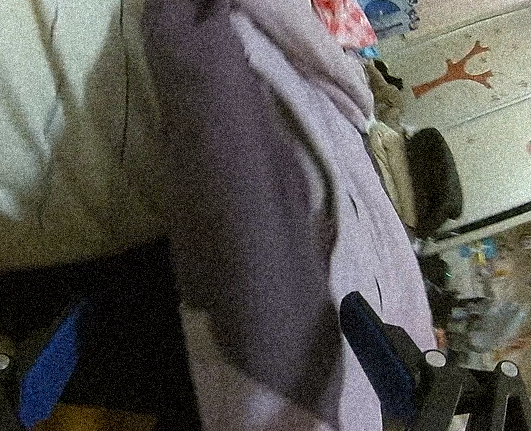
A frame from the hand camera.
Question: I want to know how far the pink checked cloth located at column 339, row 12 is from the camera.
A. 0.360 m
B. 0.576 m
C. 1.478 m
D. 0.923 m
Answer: D

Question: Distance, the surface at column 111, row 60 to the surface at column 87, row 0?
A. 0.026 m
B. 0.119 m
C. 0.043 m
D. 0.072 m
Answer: C

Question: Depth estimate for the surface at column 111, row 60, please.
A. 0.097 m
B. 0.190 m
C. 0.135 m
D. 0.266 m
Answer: C

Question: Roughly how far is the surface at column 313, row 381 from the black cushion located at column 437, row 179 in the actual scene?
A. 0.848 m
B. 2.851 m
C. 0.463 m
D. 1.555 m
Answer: A

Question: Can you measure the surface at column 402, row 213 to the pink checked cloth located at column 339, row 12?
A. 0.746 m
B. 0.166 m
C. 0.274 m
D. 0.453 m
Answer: A

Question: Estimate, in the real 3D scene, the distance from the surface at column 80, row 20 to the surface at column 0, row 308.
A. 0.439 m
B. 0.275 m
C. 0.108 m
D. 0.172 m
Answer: B

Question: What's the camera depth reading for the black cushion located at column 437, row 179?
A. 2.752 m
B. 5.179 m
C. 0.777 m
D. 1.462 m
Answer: C

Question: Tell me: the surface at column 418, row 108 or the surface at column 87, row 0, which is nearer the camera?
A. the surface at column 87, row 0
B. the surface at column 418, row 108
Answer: A

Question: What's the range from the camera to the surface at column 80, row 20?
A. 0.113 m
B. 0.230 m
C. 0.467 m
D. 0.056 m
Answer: A

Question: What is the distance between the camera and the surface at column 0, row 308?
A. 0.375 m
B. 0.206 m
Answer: B

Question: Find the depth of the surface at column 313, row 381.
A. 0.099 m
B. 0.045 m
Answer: A

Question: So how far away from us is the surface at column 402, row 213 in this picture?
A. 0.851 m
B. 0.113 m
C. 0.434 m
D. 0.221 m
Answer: A

